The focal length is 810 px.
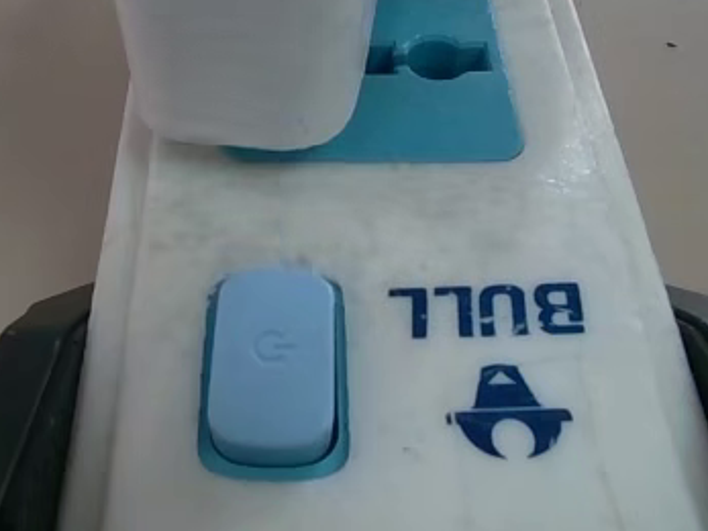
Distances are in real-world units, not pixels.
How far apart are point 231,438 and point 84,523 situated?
0.55 inches

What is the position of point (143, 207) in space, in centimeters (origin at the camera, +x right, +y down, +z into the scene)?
(-2.2, -0.6, 8.2)

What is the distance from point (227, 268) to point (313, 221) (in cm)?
1.0

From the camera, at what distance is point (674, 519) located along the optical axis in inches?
2.67

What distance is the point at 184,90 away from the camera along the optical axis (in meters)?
0.08

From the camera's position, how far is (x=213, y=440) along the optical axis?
68 millimetres

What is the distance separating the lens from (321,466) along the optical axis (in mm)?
68

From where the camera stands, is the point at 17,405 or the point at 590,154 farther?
the point at 590,154

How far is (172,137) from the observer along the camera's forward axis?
0.08 m

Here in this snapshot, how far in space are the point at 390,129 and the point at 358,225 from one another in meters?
0.01

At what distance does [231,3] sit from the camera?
0.224 ft

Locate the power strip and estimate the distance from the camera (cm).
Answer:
[441,368], 7.4 cm

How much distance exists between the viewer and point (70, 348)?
0.248 feet

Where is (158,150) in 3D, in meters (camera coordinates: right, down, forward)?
(-0.021, -0.013, 0.086)

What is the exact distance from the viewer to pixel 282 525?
6.5 centimetres
